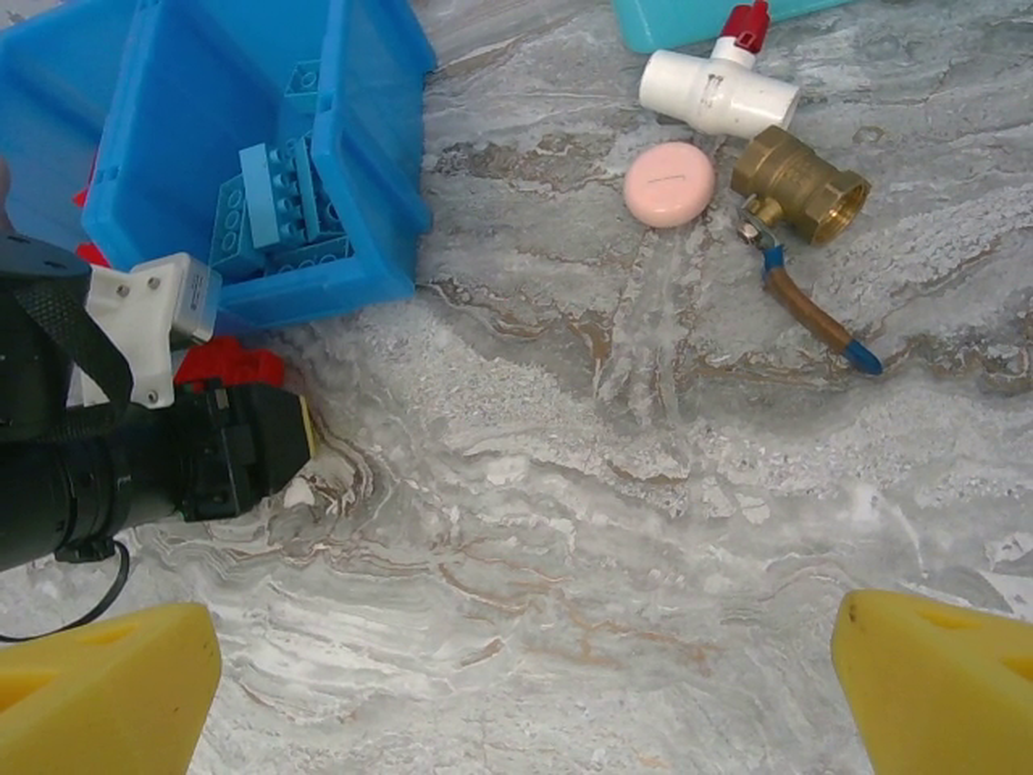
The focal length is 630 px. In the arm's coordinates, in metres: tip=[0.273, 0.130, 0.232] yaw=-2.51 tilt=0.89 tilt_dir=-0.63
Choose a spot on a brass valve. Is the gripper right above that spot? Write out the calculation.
Brass valve: at (799, 178)
Where the gripper would land: (696, 635)
Offset right in the image ≈ 0.078 m
Offset up in the image ≈ 0.201 m
Image right, in the arm's axes = (cos(yaw), sin(yaw)) = (cos(-2.51), sin(-2.51)) = (-0.807, -0.590)
Image up, in the arm's axes = (-sin(yaw), cos(yaw)) = (0.590, -0.807)
Move = offset right × image right + offset up × image up = 0.078 × (-0.807, -0.590) + 0.201 × (0.590, -0.807) = (0.056, -0.208) m
New position = tip + move = (0.273, 0.130) + (0.056, -0.208) = (0.329, -0.078) m
Length of the move = √(0.056² + (-0.208)²) = 0.215 m
Lined up (within 0.02 m)? 0.215 ≥ 0.02, so no
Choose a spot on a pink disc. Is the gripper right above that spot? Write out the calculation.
Pink disc: at (669, 183)
Where the gripper would land: (696, 635)
Offset right in the image ≈ 0.017 m (measured parallel to the ground, though from here the point appears left of the landing spot)
Offset up in the image ≈ 0.226 m
Image right, in the arm's axes = (cos(yaw), sin(yaw)) = (cos(-2.51), sin(-2.51)) = (-0.807, -0.590)
Image up, in the arm's axes = (-sin(yaw), cos(yaw)) = (0.590, -0.807)
Move = offset right × image right + offset up × image up = 0.017 × (-0.807, -0.590) + 0.226 × (0.590, -0.807) = (0.120, -0.192) m
New position = tip + move = (0.273, 0.130) + (0.120, -0.192) = (0.393, -0.062) m
Length of the move = √(0.120² + (-0.192)²) = 0.226 m
Lined up (within 0.02 m)? 0.226 ≥ 0.02, so no
